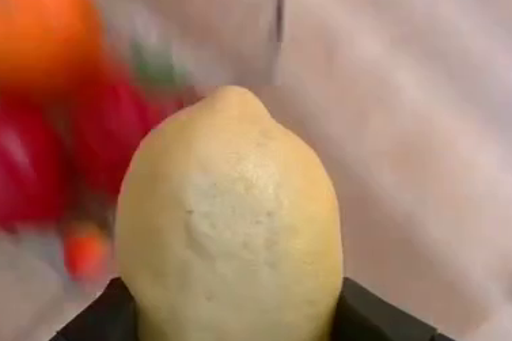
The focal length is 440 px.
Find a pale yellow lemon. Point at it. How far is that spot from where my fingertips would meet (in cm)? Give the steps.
Where the fingertips would meet: at (245, 299), depth ≈ 10.9 cm
Pale yellow lemon: at (227, 254), depth ≈ 8.4 cm
Forward = object depth − fingertip depth = 8.4 − 10.9 = -2.5 cm
Right of the fingertips ≈ -0.6 cm
Down from the fingertips ≈ -1.3 cm
Total distance = √(forward² + right² + down²) = √((-2.5)² + (-0.6)² + (-1.3)²) = 2.9 cm
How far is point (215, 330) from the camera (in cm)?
8.8
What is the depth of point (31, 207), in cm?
19.9
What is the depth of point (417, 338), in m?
0.073
